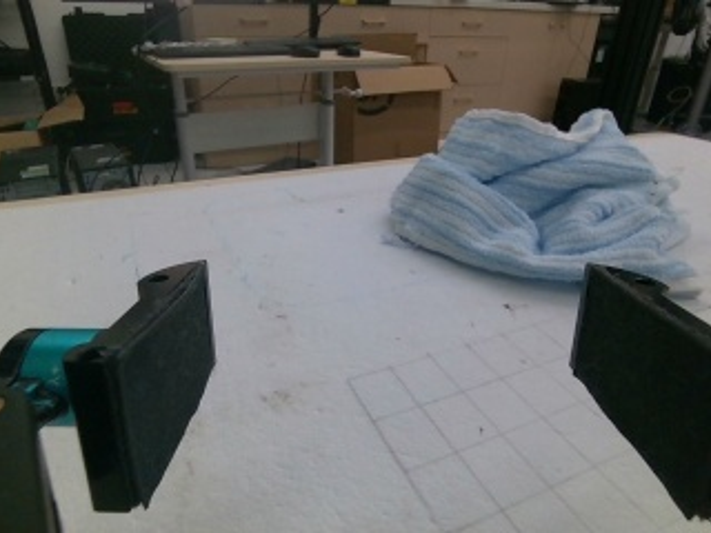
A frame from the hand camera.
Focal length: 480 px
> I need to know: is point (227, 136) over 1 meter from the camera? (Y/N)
Y.
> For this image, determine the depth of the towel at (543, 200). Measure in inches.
11.8 inches.
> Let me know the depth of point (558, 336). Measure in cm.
22.6 centimeters.
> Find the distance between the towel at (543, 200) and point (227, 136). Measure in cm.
176.4 centimeters.
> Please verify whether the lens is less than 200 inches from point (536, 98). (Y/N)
Y.
